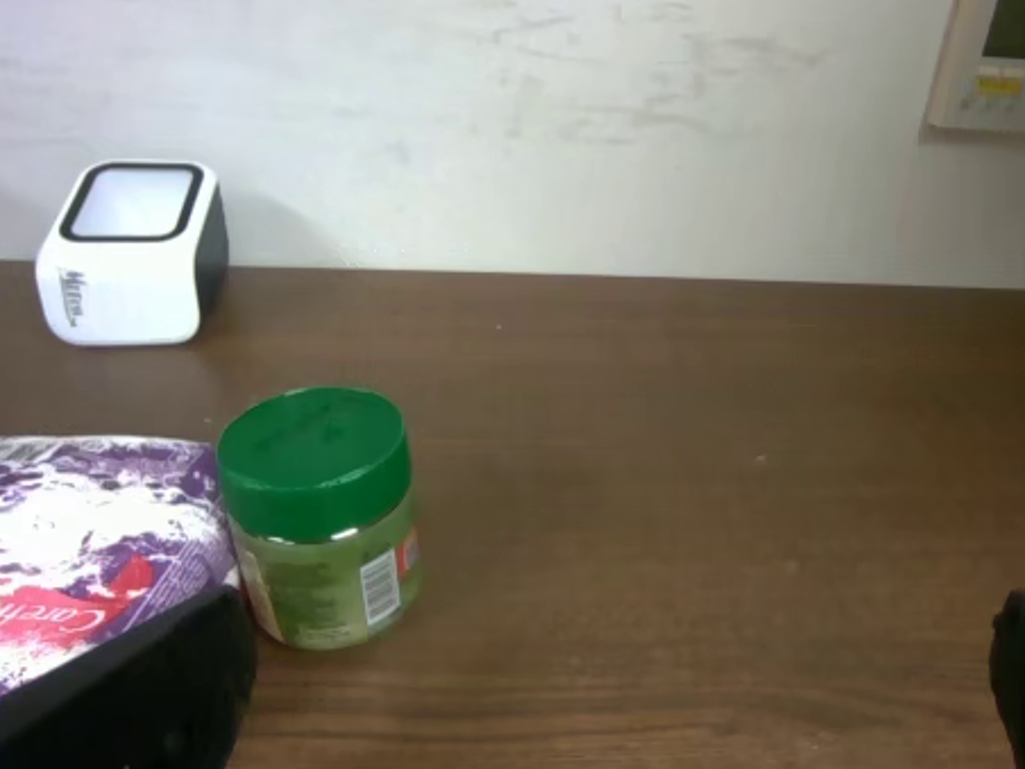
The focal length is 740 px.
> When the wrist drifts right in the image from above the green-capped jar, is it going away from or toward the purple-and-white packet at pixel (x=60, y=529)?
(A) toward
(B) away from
(B) away from
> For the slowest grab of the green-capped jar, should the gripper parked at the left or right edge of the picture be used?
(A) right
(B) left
(A) right
